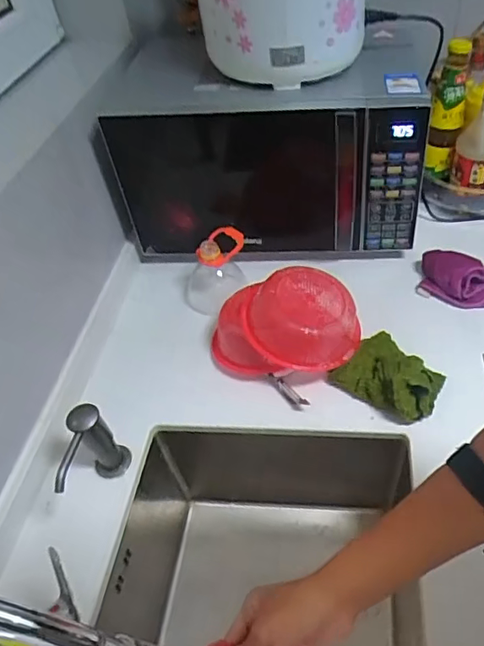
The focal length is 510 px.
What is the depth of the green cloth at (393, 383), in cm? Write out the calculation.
Opposite edges: (349, 359), (433, 410)
Physical size ~ 13.6 cm
Size in the image = sqrt((433 - 349)**2 + (410 - 359)**2) = 98 px
Depth = focal length * physical size / size in the image = 510 * 13.6 / 98 = 70.8 cm
